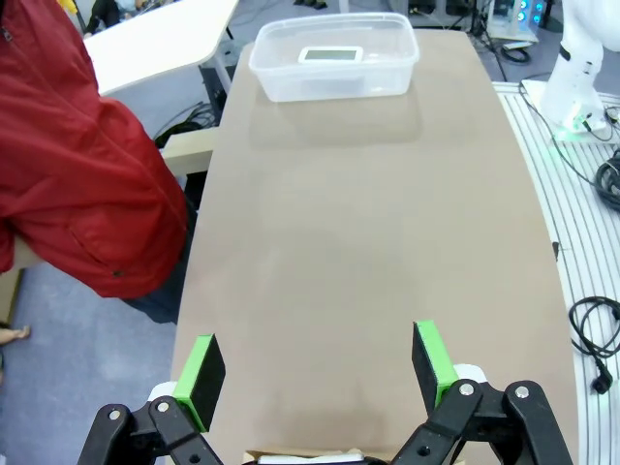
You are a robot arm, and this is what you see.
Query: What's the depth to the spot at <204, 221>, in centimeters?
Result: 59.3 centimetres
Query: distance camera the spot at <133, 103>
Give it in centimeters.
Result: 235.8 centimetres
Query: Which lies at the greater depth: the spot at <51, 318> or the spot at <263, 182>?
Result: The spot at <51, 318>
